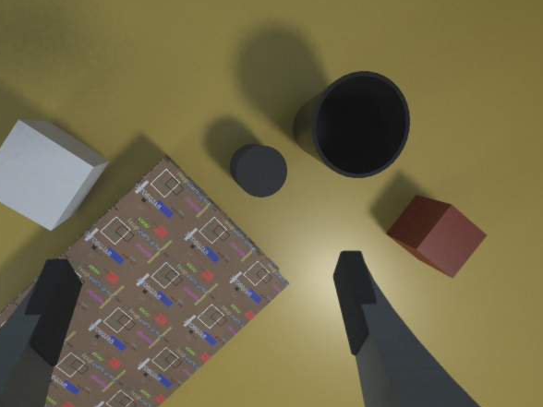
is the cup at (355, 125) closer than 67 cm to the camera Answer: yes
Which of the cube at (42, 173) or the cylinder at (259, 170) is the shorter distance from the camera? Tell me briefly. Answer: It's the cube.
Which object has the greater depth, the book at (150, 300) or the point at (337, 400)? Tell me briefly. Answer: The point at (337, 400), it's more distant.
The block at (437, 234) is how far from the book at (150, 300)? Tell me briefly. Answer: Around 24.1 cm, point to point.
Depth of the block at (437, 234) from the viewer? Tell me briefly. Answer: About 31.1 cm.
